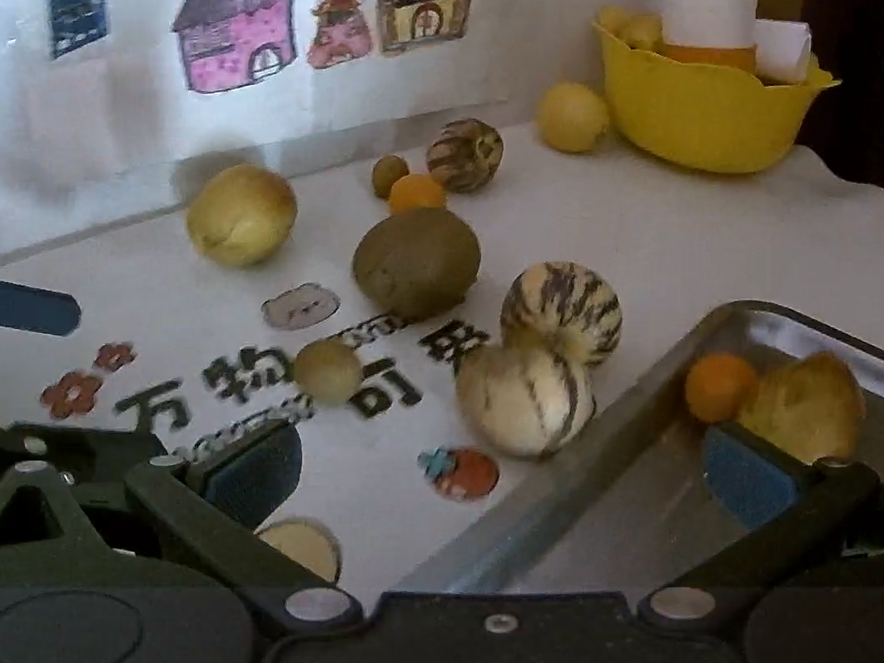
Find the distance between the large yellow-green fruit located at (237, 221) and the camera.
about 30 cm
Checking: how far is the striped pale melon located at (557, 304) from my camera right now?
about 26 cm
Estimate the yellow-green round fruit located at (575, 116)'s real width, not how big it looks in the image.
about 6 cm
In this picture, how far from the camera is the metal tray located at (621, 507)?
about 22 cm
